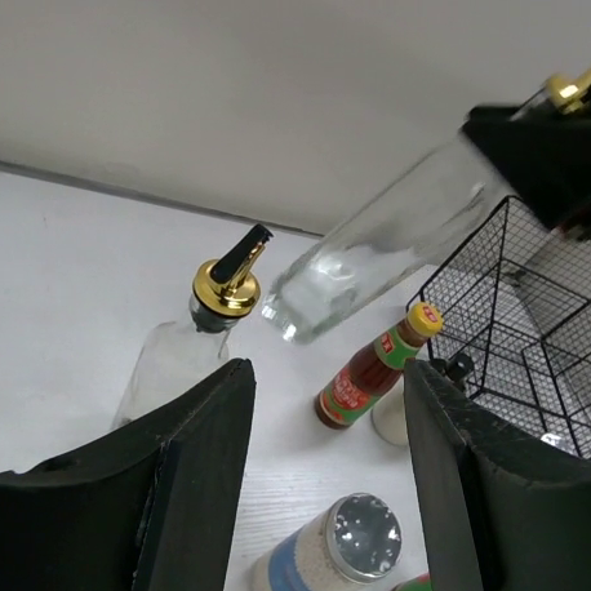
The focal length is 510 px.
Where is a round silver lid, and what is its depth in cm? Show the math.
Location: (363, 528)
Edge pixels: (363, 493), (363, 582)
Size in the image = 582 − 493 = 89 px
Real size ≈ 5.7 cm
Depth = focal length × real size ÷ size in the image = 510 × 5.7 ÷ 89 = 32.7 cm
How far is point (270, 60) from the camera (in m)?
0.568
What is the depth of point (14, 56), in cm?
49.3
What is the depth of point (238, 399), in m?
0.126
